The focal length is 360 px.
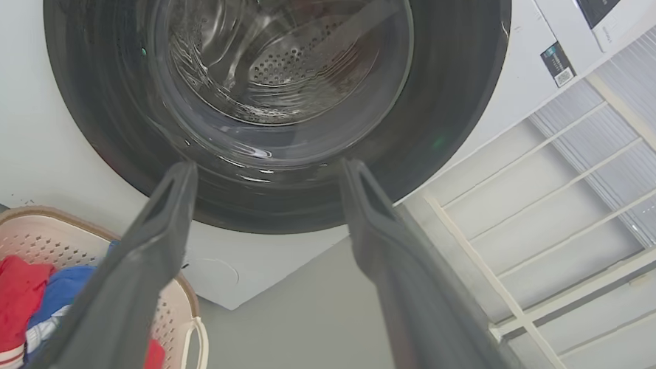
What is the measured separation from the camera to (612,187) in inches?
70.90

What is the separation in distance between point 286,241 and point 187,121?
0.275 meters

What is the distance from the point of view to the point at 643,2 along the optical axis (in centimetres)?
47.1

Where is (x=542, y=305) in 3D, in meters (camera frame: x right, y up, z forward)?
(1.053, -0.596, 1.967)

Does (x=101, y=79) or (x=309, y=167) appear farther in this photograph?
(x=309, y=167)

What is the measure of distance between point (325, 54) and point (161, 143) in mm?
240

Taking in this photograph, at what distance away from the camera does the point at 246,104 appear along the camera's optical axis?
0.498 meters

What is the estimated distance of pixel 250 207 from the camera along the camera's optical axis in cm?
49.6

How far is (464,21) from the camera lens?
38.5 cm

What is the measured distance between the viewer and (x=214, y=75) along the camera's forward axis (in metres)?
0.461

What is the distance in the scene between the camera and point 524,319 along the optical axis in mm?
2019

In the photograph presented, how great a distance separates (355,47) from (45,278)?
1.563 ft

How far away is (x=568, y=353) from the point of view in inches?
75.96

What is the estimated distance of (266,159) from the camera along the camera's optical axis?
508mm

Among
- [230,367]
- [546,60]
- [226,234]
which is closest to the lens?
[546,60]

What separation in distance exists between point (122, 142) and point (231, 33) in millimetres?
192

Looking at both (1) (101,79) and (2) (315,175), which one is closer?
(1) (101,79)

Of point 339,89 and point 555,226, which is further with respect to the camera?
point 555,226

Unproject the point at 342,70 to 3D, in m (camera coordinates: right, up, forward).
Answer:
(0.018, 0.152, 0.476)

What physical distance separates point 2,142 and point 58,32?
21.6 centimetres

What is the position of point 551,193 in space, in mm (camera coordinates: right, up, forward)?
(1097, -41, 1924)

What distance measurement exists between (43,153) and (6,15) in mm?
188

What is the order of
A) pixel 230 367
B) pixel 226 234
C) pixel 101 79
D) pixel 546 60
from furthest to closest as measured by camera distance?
pixel 230 367
pixel 226 234
pixel 546 60
pixel 101 79
